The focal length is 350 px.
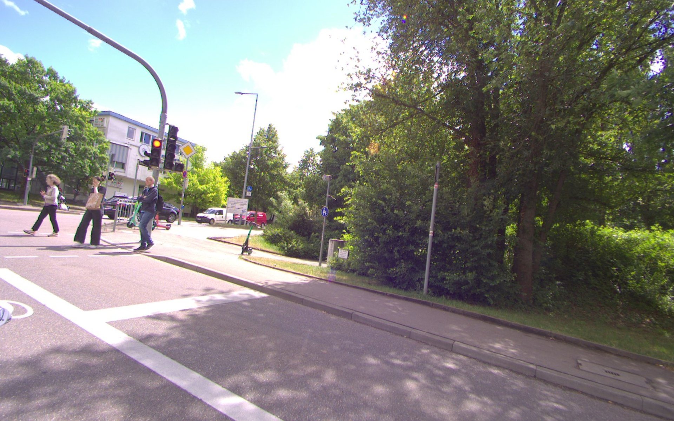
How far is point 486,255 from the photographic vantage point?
7.79m

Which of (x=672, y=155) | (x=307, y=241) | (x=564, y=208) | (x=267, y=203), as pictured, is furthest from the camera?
(x=267, y=203)

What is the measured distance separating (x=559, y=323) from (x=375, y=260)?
4336 millimetres

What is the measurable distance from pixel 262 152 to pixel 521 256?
21.9 meters

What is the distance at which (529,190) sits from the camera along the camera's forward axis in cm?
892

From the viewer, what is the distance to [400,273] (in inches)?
328

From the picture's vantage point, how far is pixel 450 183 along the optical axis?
897cm

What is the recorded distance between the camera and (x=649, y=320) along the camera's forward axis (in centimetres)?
869

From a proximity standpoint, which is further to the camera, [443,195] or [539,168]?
[443,195]

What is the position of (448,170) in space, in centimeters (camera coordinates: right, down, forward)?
(314, -136, 992)

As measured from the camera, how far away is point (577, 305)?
9.54 metres

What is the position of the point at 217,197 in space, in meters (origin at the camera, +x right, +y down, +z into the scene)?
(-16.21, -2.86, 46.21)

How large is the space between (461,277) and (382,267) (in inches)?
83.1

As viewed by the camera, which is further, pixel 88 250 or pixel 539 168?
pixel 88 250

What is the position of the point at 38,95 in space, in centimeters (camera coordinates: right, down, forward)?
(-2565, -1029, 2965)

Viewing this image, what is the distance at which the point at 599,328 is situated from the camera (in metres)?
7.31

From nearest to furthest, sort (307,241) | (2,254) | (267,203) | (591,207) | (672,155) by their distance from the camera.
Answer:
(2,254) < (672,155) < (591,207) < (307,241) < (267,203)

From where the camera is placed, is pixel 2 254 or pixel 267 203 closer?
pixel 2 254

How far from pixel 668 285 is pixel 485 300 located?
5.80 metres

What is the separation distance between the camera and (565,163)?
327 inches

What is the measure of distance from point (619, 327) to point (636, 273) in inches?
109

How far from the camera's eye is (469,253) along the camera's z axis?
8.23 m

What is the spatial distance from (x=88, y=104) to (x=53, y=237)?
99.3 ft
